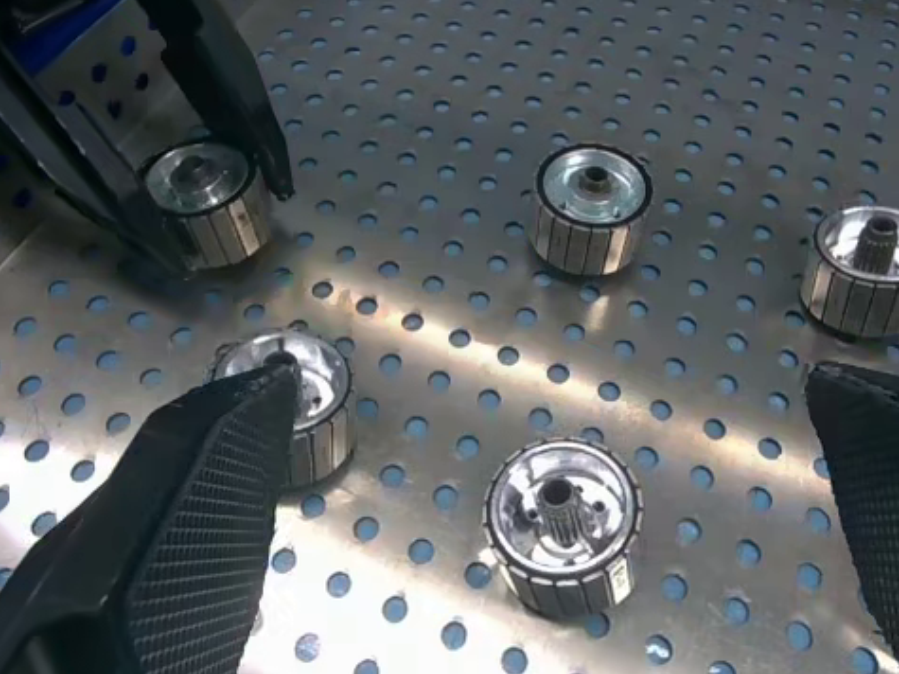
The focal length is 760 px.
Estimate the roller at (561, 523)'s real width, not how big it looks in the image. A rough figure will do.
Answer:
4 cm
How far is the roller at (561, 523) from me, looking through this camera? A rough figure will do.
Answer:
18 cm
